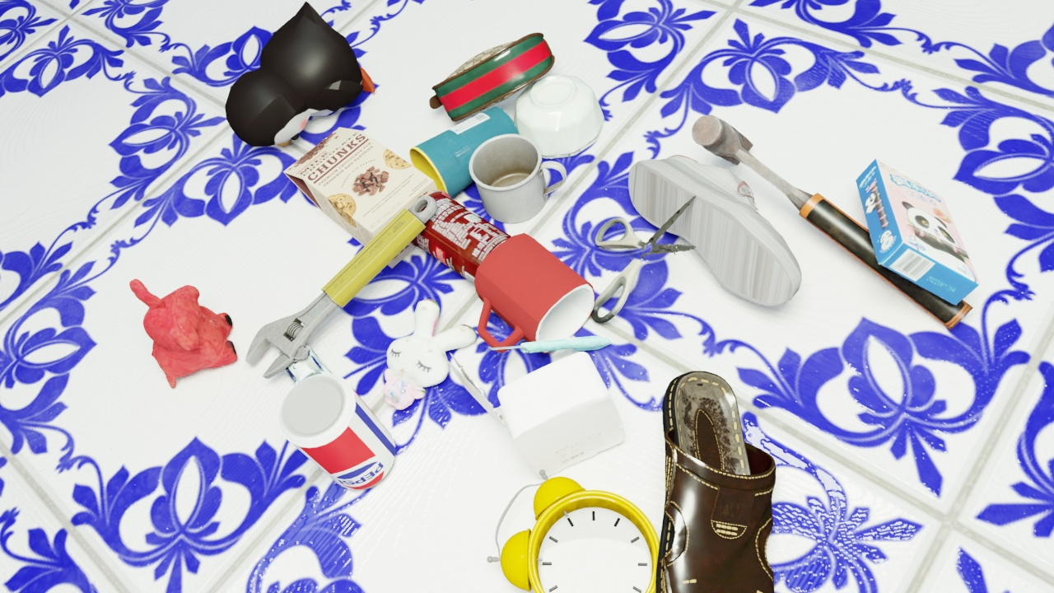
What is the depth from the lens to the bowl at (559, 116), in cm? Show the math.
Edge pixels: (514, 117), (604, 117)
Physical size across the view ≈ 11.2 cm
Size in the image = 604 - 514 = 90 px
Focal length ≈ 760 px
Depth = focal length * physical size / size in the image = 760 * 11.2 / 90 = 94.6 cm
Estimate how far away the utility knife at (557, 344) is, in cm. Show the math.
Edge pixels: (489, 348), (610, 343)
Physical size across the view ≈ 12.0 cm
Size in the image = sqrt((610 - 489)^2 + (348 - 343)^2) = 121 px
Depth = focal length * physical size / size in the image = 760 * 12.0 / 121 = 75.4 cm
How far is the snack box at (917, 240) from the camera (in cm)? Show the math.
Edge pixels: (878, 160), (940, 298)
Physical size across the view ≈ 14.6 cm
Size in the image = sqrt((940 - 878)^2 + (298 - 160)^2) = 151 px
Depth = focal length * physical size / size in the image = 760 * 14.6 / 151 = 73.5 cm
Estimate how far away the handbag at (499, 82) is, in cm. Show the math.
Edge pixels: (431, 107), (547, 43)
Physical size across the view ≈ 17.1 cm
Size in the image = sqrt((547 - 431)^2 + (107 - 43)^2) = 132 px
Depth = focal length * physical size / size in the image = 760 * 17.1 / 132 = 98.5 cm
